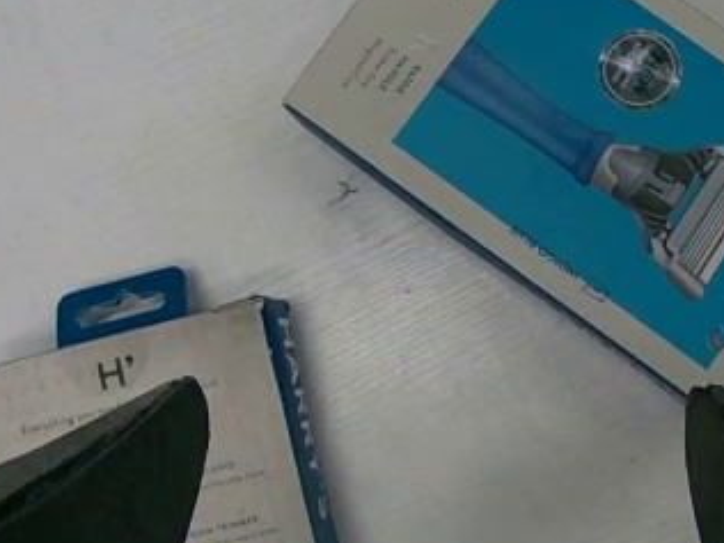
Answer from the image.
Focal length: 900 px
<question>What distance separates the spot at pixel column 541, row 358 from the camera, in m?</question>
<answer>Around 0.332 m.</answer>
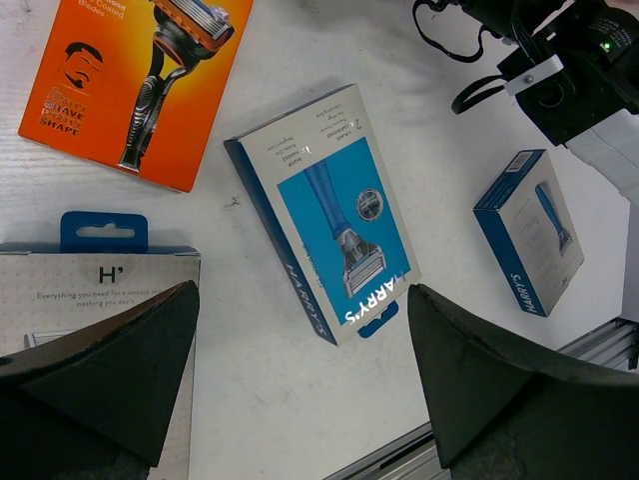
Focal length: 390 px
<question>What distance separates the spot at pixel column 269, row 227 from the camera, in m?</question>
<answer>Around 0.312 m.</answer>
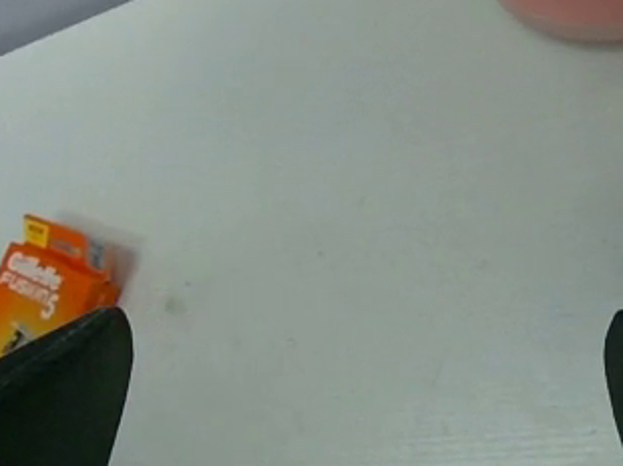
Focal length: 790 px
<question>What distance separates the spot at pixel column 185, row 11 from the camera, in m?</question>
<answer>Around 0.588 m.</answer>
